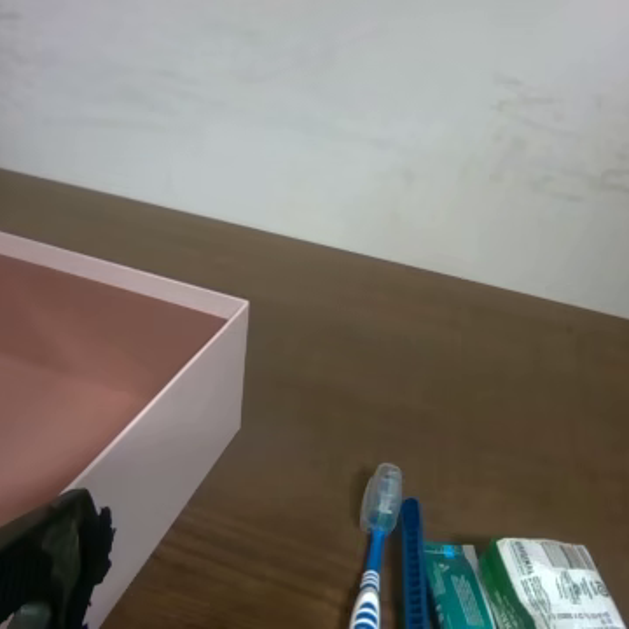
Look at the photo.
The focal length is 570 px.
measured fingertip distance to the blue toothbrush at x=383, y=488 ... 23 centimetres
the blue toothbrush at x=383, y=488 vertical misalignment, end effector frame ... down 15 centimetres
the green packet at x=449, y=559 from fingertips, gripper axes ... right 4 centimetres, down 17 centimetres, forward 14 centimetres
